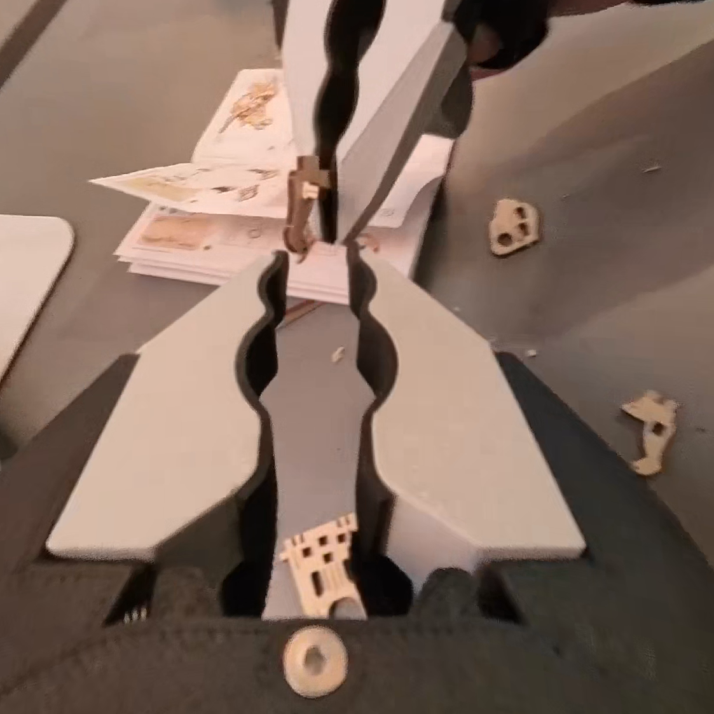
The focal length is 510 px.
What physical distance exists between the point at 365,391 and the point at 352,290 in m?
0.112

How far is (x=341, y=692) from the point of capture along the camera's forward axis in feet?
0.167

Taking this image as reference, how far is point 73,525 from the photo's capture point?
65 mm

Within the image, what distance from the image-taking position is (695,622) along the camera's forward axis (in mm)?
62

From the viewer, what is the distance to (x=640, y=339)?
0.218m

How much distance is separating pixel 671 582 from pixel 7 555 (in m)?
0.079

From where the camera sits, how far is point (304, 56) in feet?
0.490

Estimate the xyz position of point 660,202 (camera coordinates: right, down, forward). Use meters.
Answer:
(0.137, -0.073, 0.239)

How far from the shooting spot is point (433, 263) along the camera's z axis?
9.88 inches

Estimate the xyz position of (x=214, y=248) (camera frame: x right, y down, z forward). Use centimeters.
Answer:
(-7.7, -6.0, 26.2)

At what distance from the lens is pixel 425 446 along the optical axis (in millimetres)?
79

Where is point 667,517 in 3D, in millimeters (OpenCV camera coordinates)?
(40, 20, 73)

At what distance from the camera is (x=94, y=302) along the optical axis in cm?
28.6

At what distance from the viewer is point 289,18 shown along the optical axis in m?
0.153
